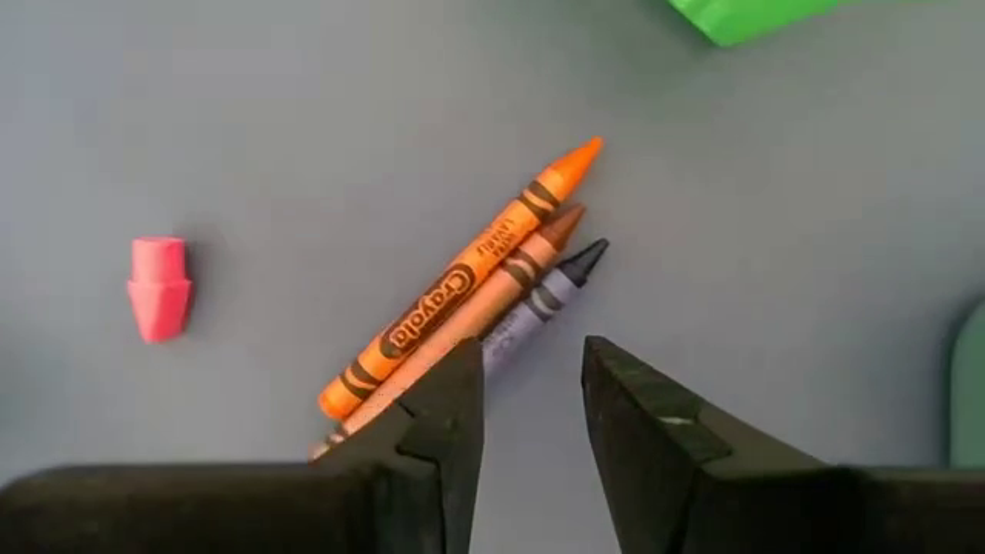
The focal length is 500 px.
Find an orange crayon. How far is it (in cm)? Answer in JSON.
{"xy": [551, 186], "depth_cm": 11.9}
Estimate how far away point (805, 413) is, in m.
0.129
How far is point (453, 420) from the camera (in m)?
0.066
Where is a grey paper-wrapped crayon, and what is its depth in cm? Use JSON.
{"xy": [565, 279], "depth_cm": 12.2}
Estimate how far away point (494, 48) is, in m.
0.124
